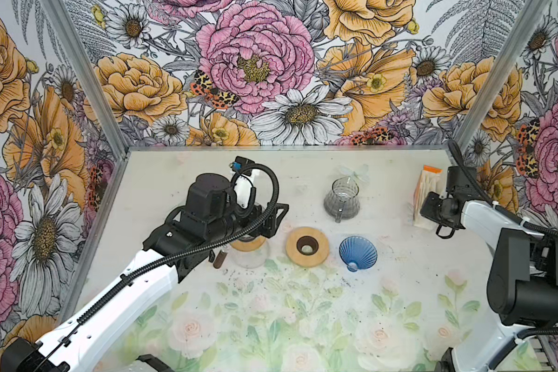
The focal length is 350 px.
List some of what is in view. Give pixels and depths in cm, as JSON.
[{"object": "blue glass dripper cone", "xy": [356, 253], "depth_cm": 93.8}, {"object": "clear glass carafe brown handle", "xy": [255, 258], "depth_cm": 97.2}, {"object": "smoked grey glass carafe", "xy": [342, 204], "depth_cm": 99.2}]
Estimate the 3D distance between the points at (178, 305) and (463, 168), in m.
0.753
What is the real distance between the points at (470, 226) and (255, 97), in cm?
71.6
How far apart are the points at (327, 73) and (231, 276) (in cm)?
64.6
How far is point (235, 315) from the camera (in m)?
0.871
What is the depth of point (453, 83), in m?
1.083
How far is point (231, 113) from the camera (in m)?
1.170
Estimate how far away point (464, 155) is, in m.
1.253
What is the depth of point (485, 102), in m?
1.107
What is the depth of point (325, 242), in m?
0.980
